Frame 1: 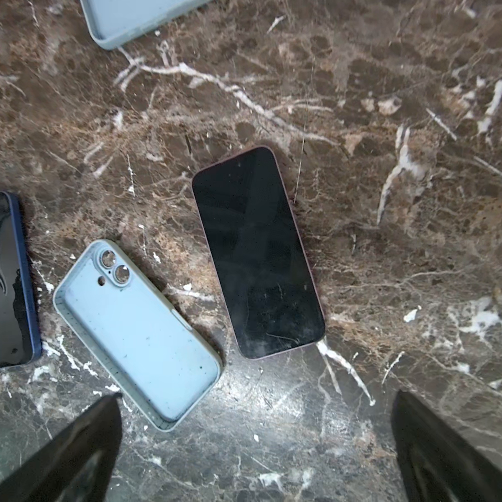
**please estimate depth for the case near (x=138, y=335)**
0.237 m

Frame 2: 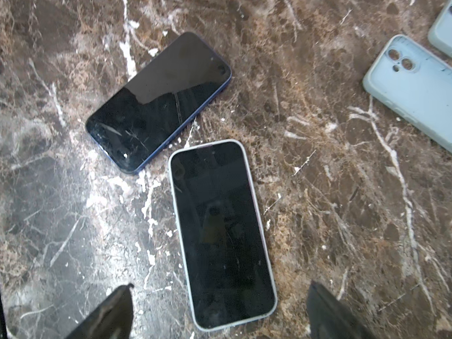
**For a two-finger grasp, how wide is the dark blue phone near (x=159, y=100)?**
0.073 m

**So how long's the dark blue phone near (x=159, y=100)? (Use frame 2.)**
0.145 m

